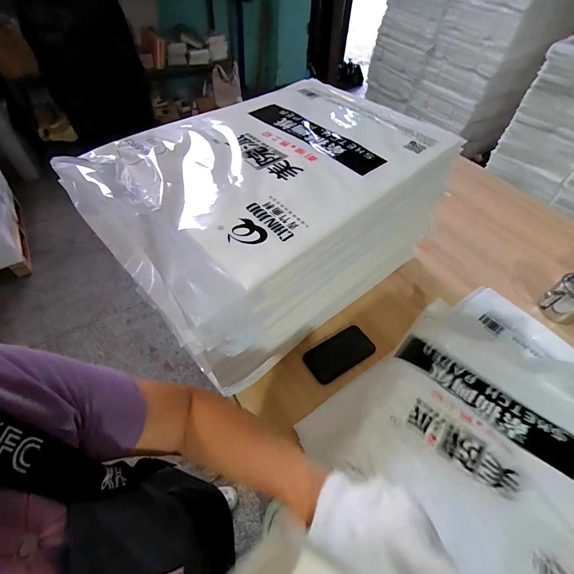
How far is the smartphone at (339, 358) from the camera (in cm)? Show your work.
Edges: (311, 373), (366, 335)
Physical size parallel to the image plane ≈ 14.5 cm
Apparent size = sqrt((366 - 311)^2 + (373 - 335)^2) = 67 px
Focal length ≈ 310 px
Depth = focal length * physical size / apparent size = 310 * 14.5 / 67 = 67.1 cm
